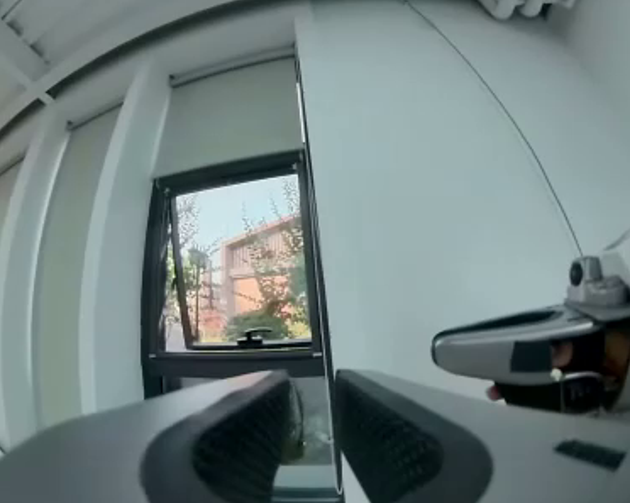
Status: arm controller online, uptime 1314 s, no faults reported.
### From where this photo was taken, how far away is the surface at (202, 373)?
roughly 867 mm

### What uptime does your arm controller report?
1314 s

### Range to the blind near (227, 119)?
roughly 1080 mm

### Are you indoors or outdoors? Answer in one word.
Indoors

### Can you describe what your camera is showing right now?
Between two dark-padded gripper jaws, I see a white-walled room with a black-framed window looking out on trees and an orange-brown building, and another gripper-like device at the right.

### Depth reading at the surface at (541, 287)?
roughly 578 mm

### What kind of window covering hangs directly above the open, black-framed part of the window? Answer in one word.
Blind

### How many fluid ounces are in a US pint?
16 fluid ounces

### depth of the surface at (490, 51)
roughly 827 mm

